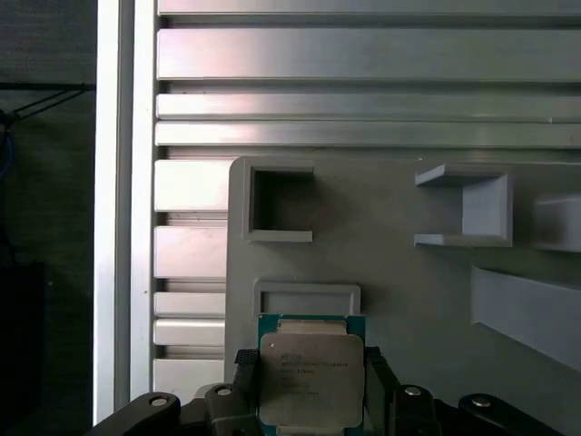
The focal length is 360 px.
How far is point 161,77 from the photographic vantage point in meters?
0.217

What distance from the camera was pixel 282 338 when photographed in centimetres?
14.7

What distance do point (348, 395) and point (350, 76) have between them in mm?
172

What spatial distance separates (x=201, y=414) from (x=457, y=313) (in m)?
0.157

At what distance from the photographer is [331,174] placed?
0.208 m

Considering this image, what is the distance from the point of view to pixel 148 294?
0.216 meters

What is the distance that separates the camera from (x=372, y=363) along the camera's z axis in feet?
0.457

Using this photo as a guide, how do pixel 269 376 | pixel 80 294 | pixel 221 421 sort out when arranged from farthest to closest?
pixel 80 294 > pixel 269 376 > pixel 221 421

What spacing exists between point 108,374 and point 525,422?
21.2 centimetres

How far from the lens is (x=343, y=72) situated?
0.215 metres

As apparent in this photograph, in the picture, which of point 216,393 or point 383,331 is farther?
point 383,331

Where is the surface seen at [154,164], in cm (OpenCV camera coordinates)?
(-8.1, -3.4, 21.7)

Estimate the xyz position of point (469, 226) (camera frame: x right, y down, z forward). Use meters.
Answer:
(0.100, 0.003, 0.198)

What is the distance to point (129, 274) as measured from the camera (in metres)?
0.218

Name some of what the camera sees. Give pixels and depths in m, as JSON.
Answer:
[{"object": "grey holder plate", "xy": [399, 282], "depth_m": 0.206}, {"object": "cpu", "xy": [311, 381], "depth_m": 0.145}]

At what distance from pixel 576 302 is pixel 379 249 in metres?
0.094

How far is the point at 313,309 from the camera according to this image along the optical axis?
7.77 inches

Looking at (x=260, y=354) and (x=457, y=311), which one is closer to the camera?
(x=260, y=354)
